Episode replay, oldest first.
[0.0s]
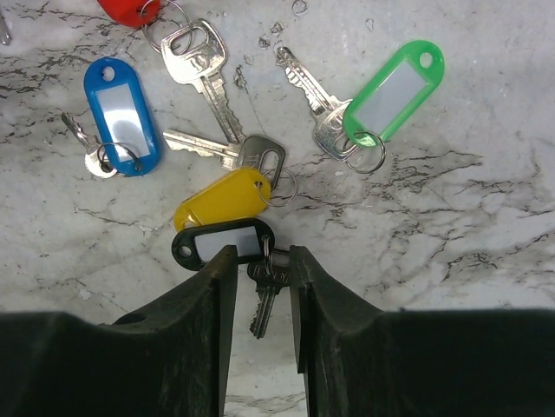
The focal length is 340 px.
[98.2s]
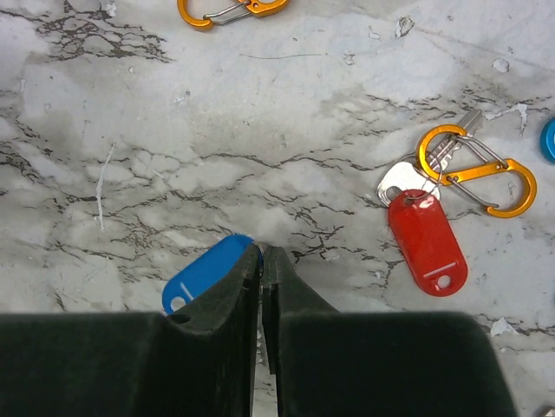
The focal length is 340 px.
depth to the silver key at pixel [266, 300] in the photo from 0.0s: 6.8 inches
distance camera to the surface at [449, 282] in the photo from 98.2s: 5.7 inches
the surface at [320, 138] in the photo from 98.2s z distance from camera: 5.8 inches
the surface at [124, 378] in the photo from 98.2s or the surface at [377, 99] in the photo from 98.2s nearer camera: the surface at [124, 378] in the photo from 98.2s
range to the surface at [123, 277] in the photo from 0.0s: 6.7 inches
